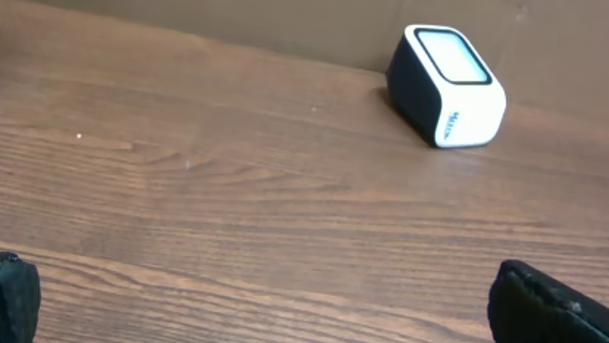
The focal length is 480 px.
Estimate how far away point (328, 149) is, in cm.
45.1
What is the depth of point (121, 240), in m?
0.310
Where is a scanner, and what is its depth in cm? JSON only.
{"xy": [447, 86], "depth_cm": 47.5}
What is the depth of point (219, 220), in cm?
34.4
